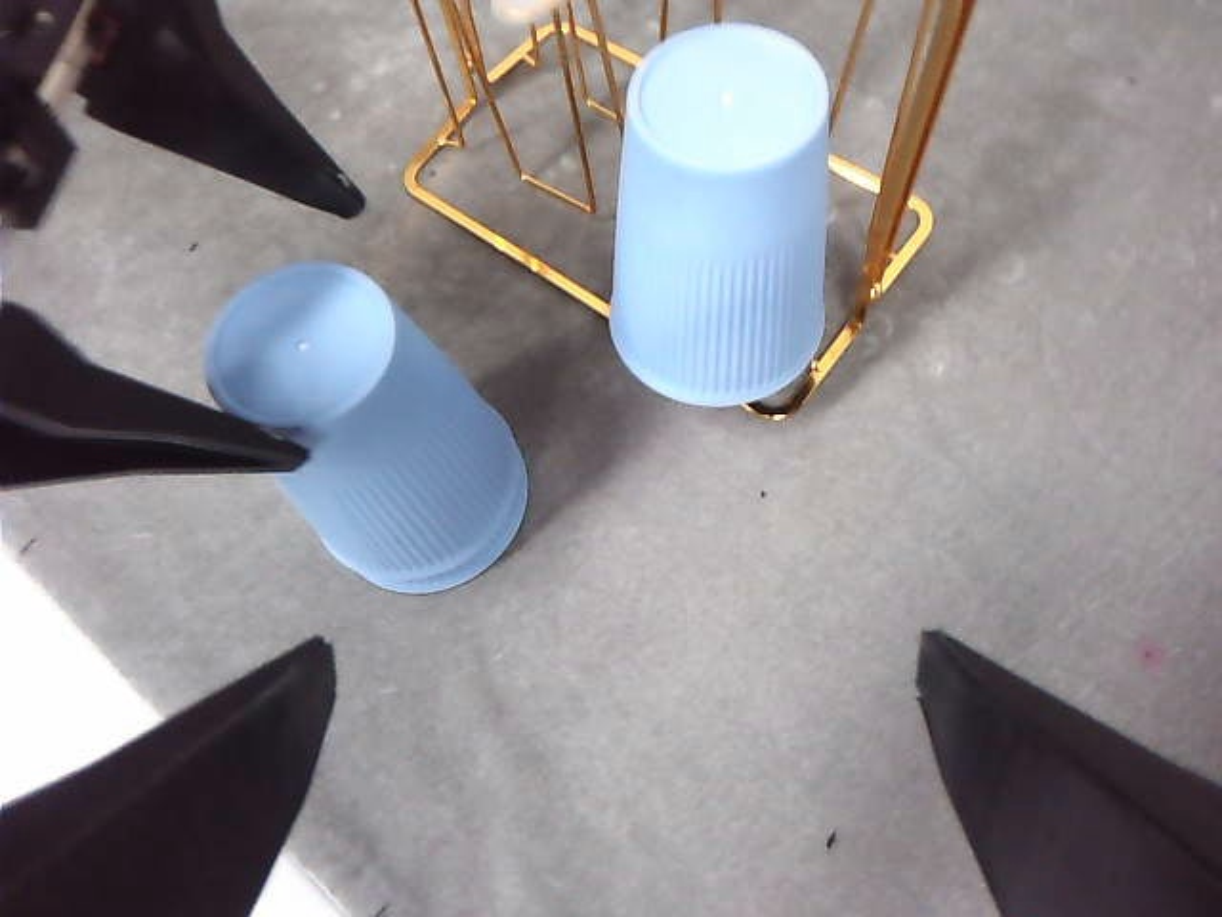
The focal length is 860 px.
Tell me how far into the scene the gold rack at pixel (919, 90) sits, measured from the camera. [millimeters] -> 259
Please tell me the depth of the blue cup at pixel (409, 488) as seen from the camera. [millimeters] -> 278
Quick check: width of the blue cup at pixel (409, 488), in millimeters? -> 65
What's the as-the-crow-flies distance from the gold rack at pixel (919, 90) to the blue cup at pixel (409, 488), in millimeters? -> 199
